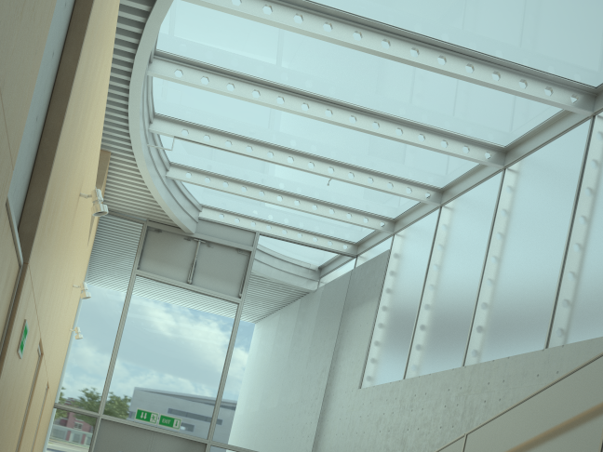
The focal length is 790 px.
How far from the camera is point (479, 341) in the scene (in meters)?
9.59

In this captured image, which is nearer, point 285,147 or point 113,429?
point 285,147

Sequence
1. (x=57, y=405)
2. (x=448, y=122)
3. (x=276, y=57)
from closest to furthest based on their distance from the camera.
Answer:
(x=276, y=57) < (x=448, y=122) < (x=57, y=405)

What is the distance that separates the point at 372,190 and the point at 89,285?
16.6 feet

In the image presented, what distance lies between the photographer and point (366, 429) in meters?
12.0

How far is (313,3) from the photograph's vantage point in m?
8.27

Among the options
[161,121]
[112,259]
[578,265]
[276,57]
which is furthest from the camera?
[112,259]

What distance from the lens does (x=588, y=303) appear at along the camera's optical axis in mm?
7824

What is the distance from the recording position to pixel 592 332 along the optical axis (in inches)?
299

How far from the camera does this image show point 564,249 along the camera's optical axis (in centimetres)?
858

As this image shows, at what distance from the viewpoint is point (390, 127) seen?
33.8 ft

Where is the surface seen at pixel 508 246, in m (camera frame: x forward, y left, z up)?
(9.78, -2.42, -0.28)

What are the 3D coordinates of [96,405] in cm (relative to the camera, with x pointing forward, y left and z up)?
(1319, 353, -301)

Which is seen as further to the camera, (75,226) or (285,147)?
(285,147)

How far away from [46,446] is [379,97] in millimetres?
7783

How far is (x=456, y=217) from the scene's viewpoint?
11.5m

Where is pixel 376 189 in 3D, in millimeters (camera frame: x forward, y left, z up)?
(11983, -1058, 474)

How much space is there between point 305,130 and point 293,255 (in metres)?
4.36

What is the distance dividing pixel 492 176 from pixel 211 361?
588 centimetres

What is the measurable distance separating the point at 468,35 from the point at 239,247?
714cm

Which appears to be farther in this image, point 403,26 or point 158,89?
point 158,89

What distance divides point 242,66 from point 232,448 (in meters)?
6.90

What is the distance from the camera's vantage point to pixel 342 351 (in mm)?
14255
